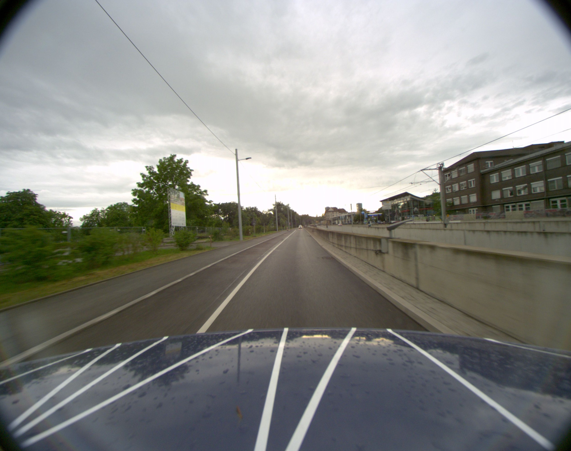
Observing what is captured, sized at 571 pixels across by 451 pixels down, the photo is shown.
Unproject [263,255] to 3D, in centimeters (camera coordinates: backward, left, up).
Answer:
(-1158, 135, -161)

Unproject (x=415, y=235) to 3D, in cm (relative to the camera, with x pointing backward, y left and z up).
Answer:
(-2010, -1288, -79)

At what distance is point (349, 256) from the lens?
362 inches

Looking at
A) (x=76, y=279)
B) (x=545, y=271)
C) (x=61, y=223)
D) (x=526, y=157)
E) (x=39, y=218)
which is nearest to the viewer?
(x=76, y=279)

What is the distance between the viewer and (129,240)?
9690mm

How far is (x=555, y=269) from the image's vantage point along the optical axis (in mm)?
9193

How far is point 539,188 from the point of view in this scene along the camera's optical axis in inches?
1505

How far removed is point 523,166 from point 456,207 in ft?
58.0

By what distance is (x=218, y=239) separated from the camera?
928 inches

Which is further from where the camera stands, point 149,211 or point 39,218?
point 39,218

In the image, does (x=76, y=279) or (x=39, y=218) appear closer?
(x=76, y=279)

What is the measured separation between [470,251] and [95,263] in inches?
815

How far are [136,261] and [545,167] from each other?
62.5m

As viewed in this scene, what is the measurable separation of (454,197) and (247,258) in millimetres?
69655

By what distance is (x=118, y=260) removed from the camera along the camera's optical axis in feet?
35.3

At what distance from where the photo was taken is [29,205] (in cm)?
4603

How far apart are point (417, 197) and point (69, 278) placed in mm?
93330

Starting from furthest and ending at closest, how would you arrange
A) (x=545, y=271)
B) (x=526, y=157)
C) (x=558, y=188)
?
(x=526, y=157) → (x=558, y=188) → (x=545, y=271)

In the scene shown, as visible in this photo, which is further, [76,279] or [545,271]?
[545,271]

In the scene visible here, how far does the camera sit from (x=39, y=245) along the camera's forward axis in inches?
256

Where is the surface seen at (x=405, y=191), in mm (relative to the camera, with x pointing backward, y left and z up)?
(-78661, -46800, 14087)

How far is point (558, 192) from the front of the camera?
116ft

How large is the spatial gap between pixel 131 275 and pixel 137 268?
1.65m
